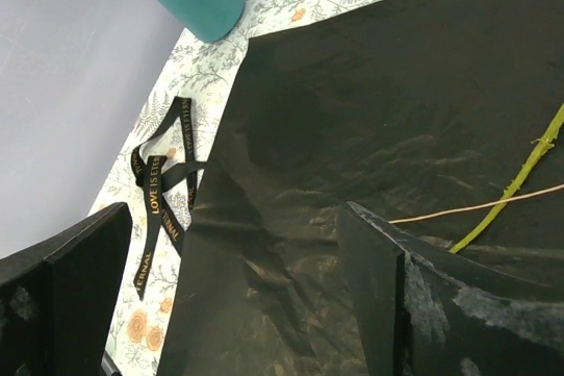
Operator: Tell me the distance between the camera and the black ribbon at <155, 182>.
[1] 22 inches
[2] 11 inches
[3] 5 inches
[4] 46 inches
Robot: [1]
Operator: Please report the distance between the fingertips and the stem at <544, 146>.
[1] 10 inches
[2] 26 inches
[3] 16 inches
Robot: [1]
